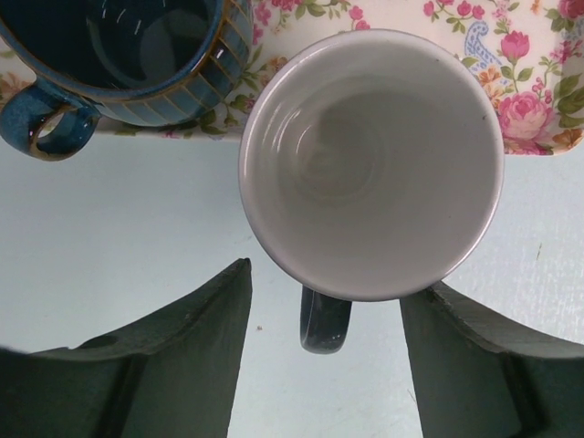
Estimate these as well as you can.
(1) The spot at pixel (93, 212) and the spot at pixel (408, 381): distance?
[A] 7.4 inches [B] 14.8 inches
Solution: A
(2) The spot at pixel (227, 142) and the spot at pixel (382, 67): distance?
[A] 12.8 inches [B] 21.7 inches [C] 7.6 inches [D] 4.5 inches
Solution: D
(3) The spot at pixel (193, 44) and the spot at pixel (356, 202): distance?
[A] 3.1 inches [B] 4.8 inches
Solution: B
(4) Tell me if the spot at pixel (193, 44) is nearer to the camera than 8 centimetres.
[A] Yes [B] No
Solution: B
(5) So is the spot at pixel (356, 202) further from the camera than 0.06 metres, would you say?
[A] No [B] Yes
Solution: B
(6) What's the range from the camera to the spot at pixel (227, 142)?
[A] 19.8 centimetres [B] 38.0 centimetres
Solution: A
